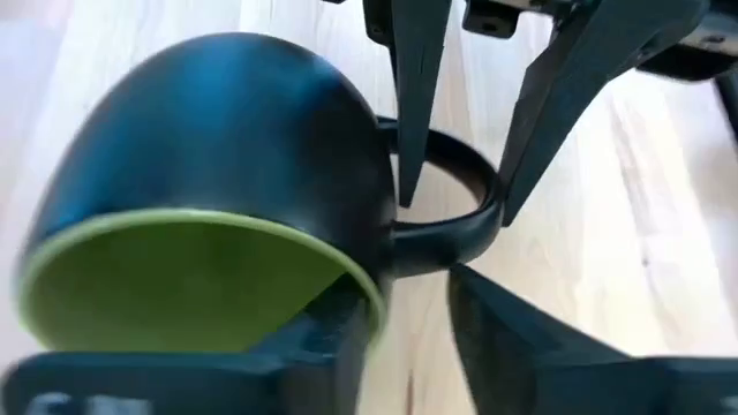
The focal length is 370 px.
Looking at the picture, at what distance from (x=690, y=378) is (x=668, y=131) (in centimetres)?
27.2

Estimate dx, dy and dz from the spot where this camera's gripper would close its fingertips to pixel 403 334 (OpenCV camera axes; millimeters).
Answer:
(4, 39, 67)

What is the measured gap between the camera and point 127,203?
6.9 centimetres

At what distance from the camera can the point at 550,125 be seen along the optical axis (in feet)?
0.38

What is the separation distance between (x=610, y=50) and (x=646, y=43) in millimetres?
11

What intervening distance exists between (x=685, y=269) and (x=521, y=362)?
0.21 meters

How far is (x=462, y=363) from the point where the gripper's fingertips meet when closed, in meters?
0.03

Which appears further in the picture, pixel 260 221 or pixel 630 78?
pixel 630 78

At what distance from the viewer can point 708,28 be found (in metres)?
0.13

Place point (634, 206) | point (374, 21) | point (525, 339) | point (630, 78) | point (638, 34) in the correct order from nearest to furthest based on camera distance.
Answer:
1. point (525, 339)
2. point (638, 34)
3. point (374, 21)
4. point (634, 206)
5. point (630, 78)

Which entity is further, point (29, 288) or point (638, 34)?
point (638, 34)

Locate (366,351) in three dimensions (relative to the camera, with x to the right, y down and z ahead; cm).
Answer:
(-0.2, 3.6, 9.5)

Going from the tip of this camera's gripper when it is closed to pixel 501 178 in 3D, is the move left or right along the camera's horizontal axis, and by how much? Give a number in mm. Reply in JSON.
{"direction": "right", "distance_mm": 34}

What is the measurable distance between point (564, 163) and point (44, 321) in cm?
24.0

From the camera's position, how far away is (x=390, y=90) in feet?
0.73

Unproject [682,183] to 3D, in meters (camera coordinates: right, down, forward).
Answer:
(0.192, -0.017, 0.229)

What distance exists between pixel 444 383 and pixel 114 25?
0.861 feet

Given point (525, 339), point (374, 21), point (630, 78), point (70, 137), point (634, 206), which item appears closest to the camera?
point (525, 339)

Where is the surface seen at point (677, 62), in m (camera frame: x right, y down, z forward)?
(0.122, -0.060, 0.148)

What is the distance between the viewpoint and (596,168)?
0.732 feet

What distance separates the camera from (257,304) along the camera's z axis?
123mm

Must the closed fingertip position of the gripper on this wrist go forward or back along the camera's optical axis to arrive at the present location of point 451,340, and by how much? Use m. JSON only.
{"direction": "forward", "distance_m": 0.069}

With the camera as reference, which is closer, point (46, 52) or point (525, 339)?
point (525, 339)

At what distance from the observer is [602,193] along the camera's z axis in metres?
0.22

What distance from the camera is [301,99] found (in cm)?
9.0

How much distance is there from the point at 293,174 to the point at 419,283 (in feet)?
0.40

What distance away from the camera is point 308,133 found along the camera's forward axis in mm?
86
